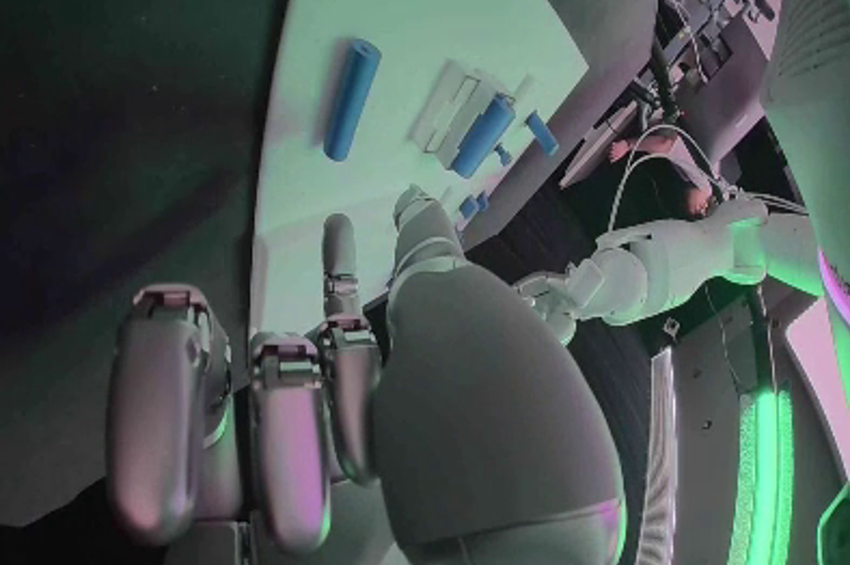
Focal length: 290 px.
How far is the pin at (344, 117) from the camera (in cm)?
11.3
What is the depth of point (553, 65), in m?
0.225
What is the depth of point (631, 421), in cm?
189.6
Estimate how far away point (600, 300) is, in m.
0.318
